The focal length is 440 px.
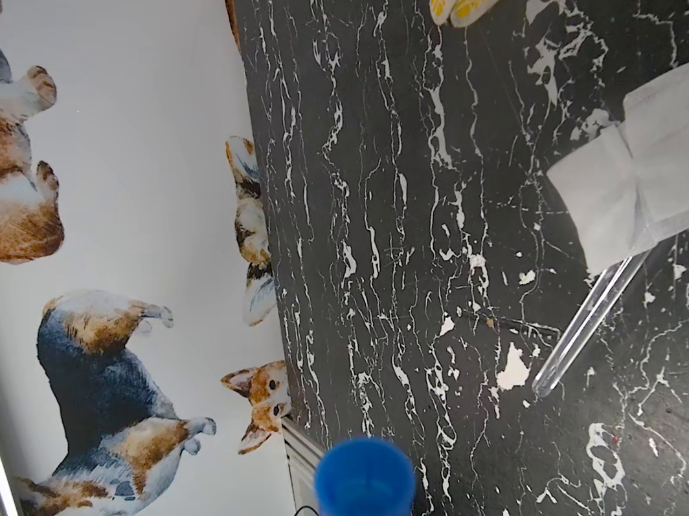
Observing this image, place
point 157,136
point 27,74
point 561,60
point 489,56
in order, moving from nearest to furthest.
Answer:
1. point 561,60
2. point 489,56
3. point 27,74
4. point 157,136

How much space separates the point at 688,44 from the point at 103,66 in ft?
2.144

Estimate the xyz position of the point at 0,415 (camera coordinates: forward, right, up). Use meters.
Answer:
(0.571, -0.441, -0.192)

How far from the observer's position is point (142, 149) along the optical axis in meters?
0.652

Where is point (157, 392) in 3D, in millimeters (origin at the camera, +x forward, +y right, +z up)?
(672, -286, -195)

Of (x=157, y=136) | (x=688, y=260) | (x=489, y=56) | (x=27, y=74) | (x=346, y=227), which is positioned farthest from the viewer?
(x=157, y=136)

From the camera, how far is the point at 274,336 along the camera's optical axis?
77.5 cm

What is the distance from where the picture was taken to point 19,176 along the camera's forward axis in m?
0.579

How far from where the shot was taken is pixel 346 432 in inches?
23.38

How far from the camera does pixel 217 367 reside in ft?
2.366

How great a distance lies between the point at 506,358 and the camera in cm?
34.3

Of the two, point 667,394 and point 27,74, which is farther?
point 27,74

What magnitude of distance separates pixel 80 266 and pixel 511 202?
56.8cm

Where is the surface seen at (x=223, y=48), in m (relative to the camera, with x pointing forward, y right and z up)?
(0.704, -0.182, 0.296)

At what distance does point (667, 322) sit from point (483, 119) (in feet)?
0.591

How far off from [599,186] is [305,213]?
0.395 m

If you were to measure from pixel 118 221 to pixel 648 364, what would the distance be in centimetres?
64.2

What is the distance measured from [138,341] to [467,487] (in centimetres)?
50.2

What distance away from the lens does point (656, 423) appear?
0.252 m

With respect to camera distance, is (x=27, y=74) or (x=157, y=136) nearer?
(x=27, y=74)

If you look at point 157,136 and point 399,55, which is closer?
point 399,55

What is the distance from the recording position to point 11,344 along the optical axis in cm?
57.6

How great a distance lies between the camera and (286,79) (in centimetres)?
57.7
